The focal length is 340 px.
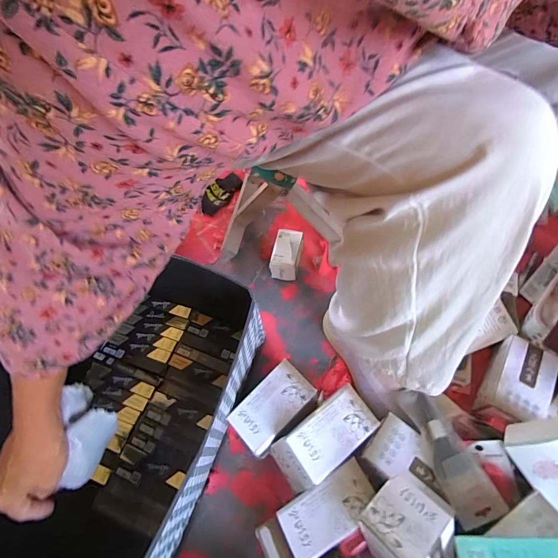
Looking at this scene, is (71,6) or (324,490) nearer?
(71,6)

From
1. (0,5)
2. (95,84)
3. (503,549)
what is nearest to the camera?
(0,5)

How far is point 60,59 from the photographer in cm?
13.2

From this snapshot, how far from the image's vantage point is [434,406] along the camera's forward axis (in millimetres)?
485

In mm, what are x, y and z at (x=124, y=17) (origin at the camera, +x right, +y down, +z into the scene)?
(-62, -105, 131)

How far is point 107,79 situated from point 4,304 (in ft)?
0.756

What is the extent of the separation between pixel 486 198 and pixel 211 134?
0.162 m

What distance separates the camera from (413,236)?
0.770 ft

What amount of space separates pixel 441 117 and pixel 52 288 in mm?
319

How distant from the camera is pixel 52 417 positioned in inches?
14.36

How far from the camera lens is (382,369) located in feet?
1.548

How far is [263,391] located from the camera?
0.509 meters

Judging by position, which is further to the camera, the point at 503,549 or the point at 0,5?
the point at 503,549

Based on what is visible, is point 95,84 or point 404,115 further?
point 404,115

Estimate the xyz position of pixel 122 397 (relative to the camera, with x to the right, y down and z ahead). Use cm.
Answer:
(-24.7, 18.6, 56.2)

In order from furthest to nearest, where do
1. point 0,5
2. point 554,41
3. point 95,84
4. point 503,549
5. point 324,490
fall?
point 324,490 > point 503,549 > point 554,41 > point 95,84 > point 0,5

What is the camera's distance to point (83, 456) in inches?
16.21

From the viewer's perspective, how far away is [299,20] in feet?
0.561

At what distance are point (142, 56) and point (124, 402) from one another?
53.7 centimetres

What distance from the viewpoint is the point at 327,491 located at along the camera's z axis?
445mm

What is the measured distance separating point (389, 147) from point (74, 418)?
17.54 inches

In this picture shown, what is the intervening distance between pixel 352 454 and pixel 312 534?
9.9 cm

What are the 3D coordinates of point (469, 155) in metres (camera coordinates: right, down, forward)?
(0.108, -0.070, 0.186)
